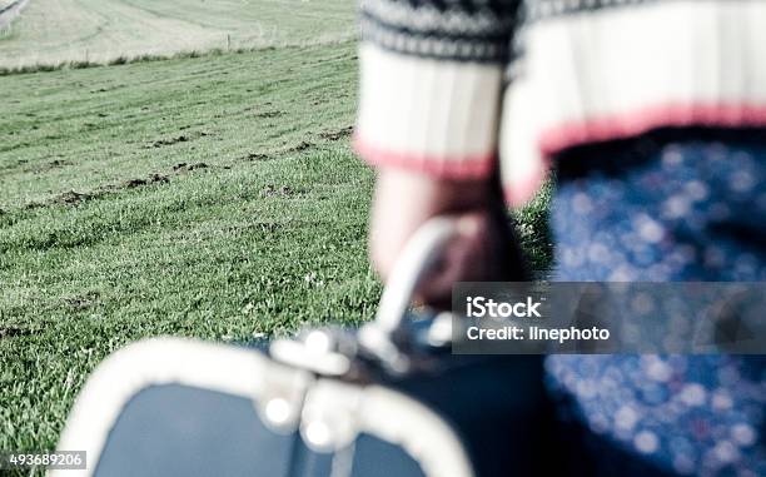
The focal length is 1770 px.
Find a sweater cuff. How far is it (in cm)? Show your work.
Pixel: (428, 114)
Edge pixels: (361, 90), (496, 137)
Span in pixels = sqrt((496 - 361)**2 + (137 - 90)**2) = 143 px
Physical span ~ 9.5 cm
Depth = focal length * physical span / span in pixels = 1770 * 9.5 / 143 = 117.6 cm
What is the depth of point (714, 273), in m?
1.141
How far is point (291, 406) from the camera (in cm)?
121.3
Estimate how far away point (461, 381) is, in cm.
124.0
